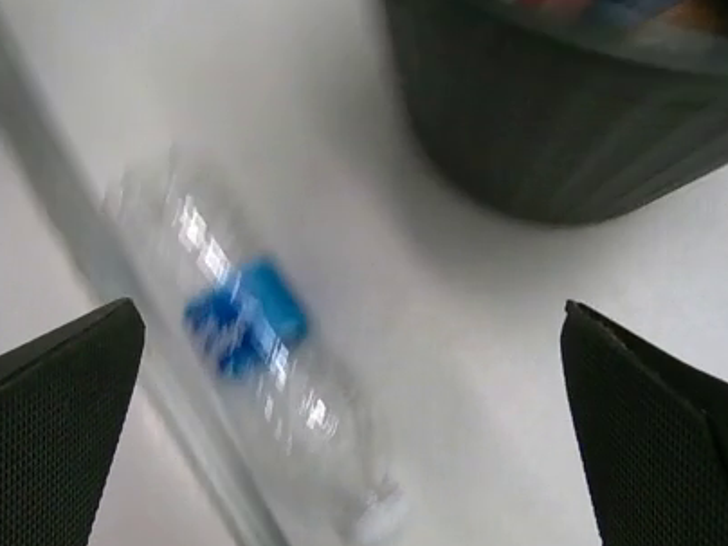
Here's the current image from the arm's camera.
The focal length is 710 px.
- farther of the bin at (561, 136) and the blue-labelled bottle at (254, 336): the blue-labelled bottle
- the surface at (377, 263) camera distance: 40.5 centimetres
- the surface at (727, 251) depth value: 38.9 centimetres
